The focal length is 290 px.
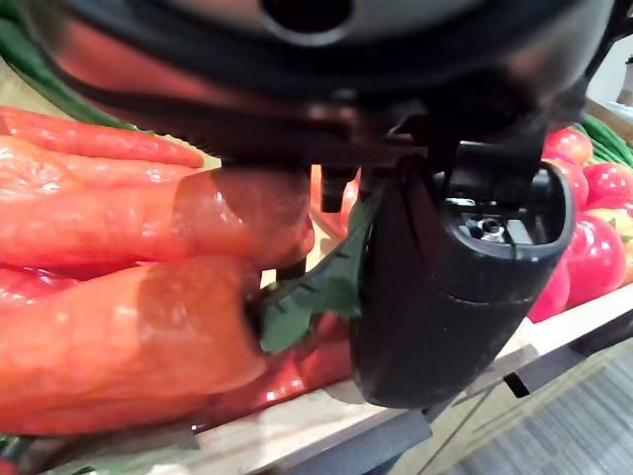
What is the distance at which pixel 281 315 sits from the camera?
8.1 centimetres

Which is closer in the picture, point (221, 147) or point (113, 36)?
point (113, 36)

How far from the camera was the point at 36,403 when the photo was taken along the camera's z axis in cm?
7.8

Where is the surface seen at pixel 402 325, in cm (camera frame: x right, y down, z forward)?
(1.5, 1.5, 6.0)

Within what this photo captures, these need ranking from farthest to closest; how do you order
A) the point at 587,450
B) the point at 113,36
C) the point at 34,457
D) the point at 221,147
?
the point at 587,450
the point at 34,457
the point at 221,147
the point at 113,36

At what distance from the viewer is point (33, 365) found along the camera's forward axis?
0.074 meters

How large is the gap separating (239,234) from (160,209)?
0.070 feet

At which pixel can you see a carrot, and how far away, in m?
(120,336), 0.074 m

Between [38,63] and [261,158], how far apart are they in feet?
1.025

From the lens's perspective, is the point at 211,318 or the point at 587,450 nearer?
the point at 211,318

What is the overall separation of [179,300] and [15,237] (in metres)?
0.050

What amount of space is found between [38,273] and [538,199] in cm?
12.5

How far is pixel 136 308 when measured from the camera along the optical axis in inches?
2.91

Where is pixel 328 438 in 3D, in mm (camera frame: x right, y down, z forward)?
(1, 70, 113)

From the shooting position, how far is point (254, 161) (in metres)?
0.070

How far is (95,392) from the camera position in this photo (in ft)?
0.255

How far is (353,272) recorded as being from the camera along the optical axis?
0.243 ft

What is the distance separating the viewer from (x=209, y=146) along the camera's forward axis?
0.062 m
